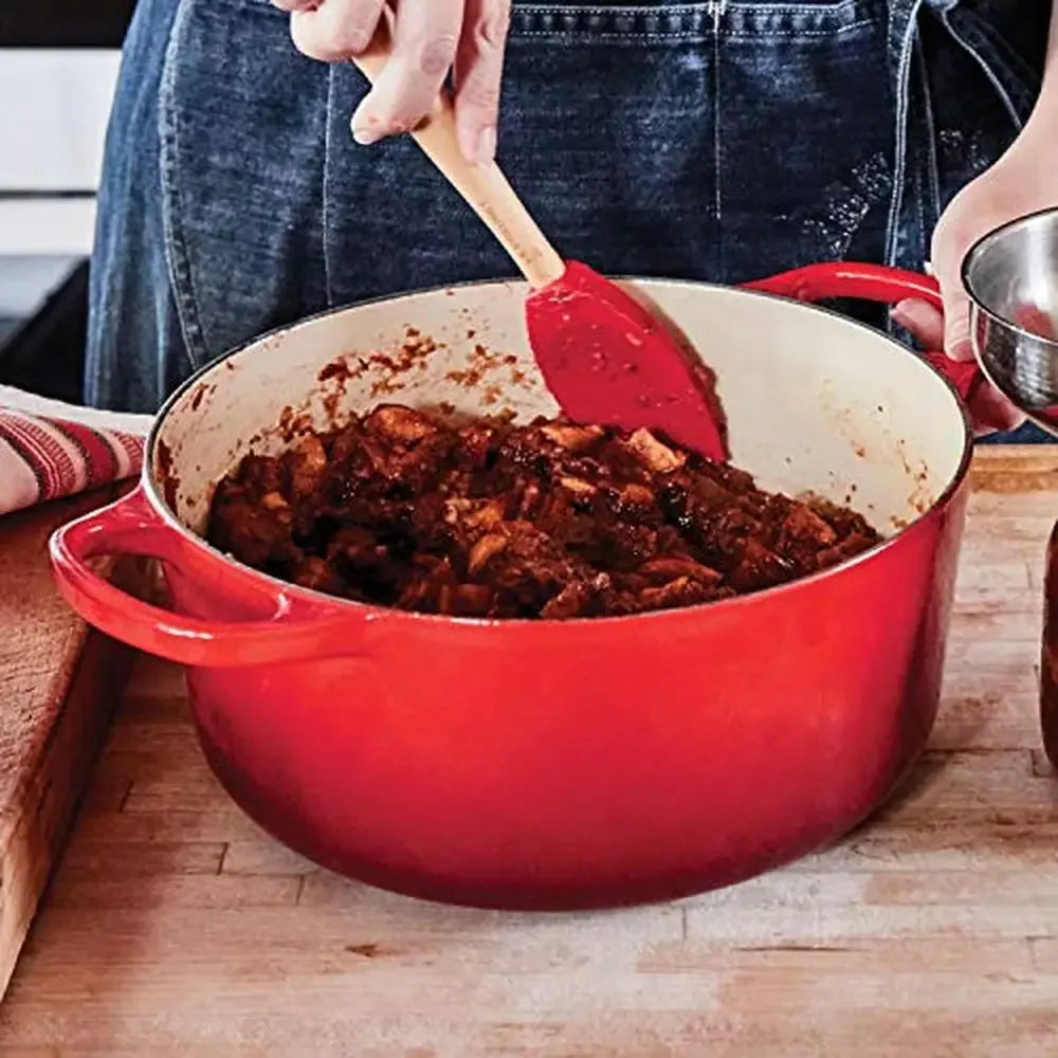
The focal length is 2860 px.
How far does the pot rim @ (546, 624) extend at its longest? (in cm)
Roughly 25.5 centimeters at its longest.
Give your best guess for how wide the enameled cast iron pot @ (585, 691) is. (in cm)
Best guess: 27.2 centimeters.
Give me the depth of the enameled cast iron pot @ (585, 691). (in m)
Roughly 0.865 meters from the viewpoint.
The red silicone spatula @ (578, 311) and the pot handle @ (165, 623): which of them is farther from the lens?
The red silicone spatula, I'd say.
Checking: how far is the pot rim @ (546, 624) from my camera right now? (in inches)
Roughly 33.7 inches from the viewpoint.
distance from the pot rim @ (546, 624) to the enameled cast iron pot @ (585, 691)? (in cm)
That's roughly 2.6 centimeters.
